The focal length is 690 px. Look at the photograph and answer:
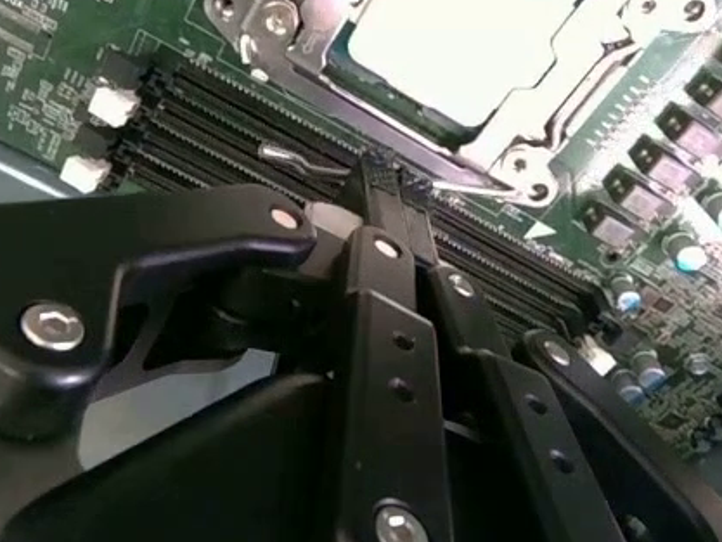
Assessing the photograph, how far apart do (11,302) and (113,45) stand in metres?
0.112

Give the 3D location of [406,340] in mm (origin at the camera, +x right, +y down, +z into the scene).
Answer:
(6, 9, 95)

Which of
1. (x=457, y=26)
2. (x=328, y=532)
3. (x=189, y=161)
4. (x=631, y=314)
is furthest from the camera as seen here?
(x=631, y=314)

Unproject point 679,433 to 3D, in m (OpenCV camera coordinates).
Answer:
(0.108, 0.055, 0.240)

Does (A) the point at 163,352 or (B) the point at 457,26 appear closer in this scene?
(A) the point at 163,352

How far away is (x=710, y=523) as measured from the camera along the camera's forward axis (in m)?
0.093

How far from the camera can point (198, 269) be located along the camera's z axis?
96mm

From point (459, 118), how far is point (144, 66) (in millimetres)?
75

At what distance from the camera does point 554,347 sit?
122 millimetres

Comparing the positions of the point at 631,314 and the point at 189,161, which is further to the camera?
the point at 631,314

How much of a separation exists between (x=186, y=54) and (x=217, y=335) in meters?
0.088

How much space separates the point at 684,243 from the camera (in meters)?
0.189

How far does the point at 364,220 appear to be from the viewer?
0.442ft

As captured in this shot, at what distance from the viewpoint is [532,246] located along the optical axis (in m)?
0.197

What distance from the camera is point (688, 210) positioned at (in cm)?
19.0

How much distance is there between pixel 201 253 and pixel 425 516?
0.155 ft

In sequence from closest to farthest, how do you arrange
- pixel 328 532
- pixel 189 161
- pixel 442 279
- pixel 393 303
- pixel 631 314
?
pixel 328 532
pixel 393 303
pixel 442 279
pixel 189 161
pixel 631 314

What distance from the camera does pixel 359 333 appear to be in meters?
0.090

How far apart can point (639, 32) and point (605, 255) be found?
0.065 meters

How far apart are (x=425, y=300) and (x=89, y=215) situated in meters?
0.058

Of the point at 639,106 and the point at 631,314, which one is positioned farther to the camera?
the point at 631,314

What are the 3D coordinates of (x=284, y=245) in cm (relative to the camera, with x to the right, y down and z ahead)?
(-1.2, -0.4, 10.8)

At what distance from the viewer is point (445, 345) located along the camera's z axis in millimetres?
108
